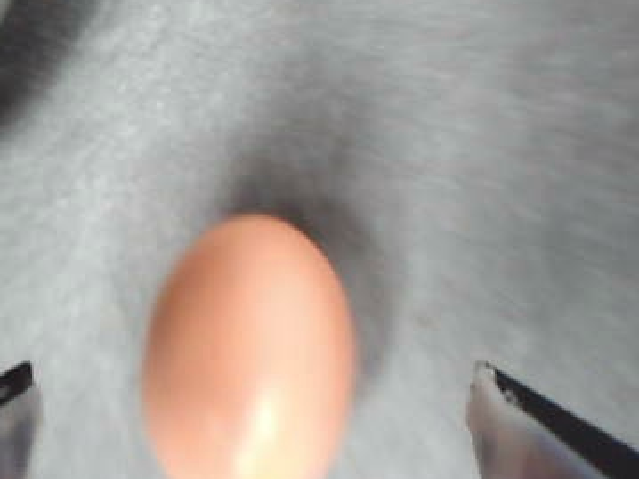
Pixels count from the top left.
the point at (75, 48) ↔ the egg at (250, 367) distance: 92mm
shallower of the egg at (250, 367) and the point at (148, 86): The egg at (250, 367)
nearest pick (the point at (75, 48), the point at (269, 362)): The point at (269, 362)
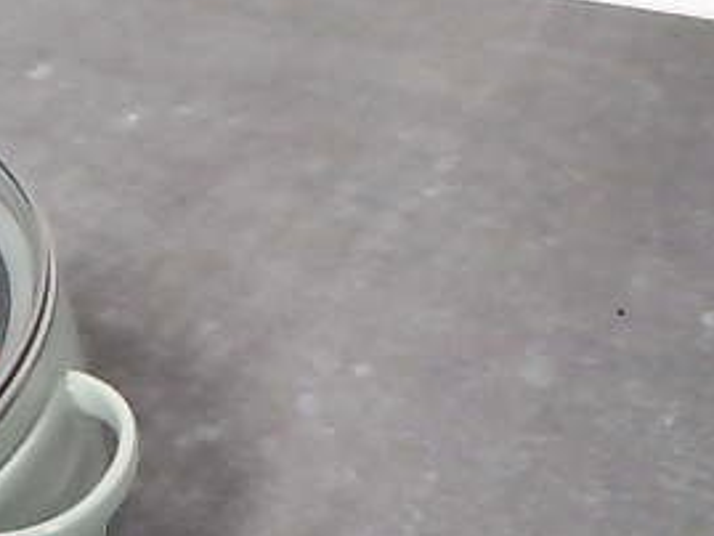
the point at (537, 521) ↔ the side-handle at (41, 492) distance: 207mm
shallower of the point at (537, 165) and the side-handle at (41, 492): The side-handle at (41, 492)
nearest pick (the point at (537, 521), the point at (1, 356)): The point at (1, 356)
